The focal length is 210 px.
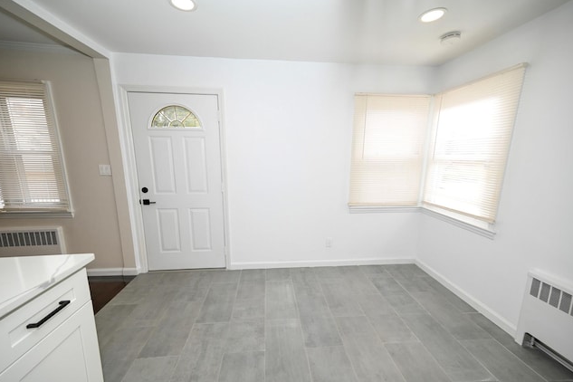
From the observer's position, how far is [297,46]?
2088 millimetres

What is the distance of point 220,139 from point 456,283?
307cm

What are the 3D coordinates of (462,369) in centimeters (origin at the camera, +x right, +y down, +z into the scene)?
(122, 124, 147)

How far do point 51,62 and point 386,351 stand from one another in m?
4.17

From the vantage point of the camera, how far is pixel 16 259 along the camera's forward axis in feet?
3.48

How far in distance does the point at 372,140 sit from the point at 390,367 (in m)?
2.18

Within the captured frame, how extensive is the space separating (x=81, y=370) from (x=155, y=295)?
4.20 ft

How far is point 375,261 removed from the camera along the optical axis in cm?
290

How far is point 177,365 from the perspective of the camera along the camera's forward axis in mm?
1493

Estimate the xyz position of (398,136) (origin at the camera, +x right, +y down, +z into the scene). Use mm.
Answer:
(1378, -674, 2609)

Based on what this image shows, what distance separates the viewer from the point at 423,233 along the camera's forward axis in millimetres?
2788

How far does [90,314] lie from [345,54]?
9.53 ft

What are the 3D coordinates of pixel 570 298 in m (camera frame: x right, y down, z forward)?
(1.87, 0.70, 1.40)

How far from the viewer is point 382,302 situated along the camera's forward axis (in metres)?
2.14

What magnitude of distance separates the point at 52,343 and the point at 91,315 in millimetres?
240

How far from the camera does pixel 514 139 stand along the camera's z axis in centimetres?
175

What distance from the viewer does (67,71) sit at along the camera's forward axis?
2.25 meters

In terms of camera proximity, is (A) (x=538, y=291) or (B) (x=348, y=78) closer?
(A) (x=538, y=291)

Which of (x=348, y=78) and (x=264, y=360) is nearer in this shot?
(x=264, y=360)

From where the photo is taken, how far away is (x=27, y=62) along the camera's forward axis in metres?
2.20

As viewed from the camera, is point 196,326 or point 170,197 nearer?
point 196,326
